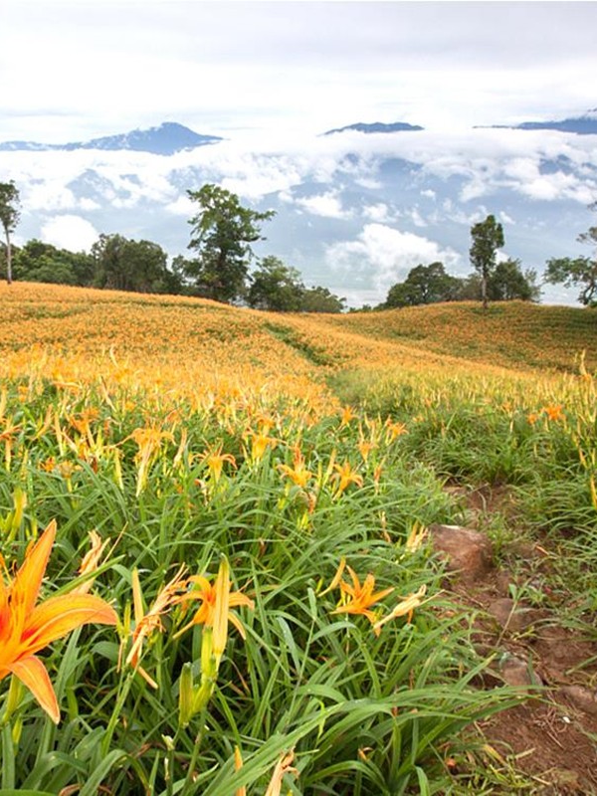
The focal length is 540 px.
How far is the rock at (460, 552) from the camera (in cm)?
247.9
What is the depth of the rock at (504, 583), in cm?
239.3
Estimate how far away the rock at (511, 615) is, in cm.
210.9
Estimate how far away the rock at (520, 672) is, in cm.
175.3
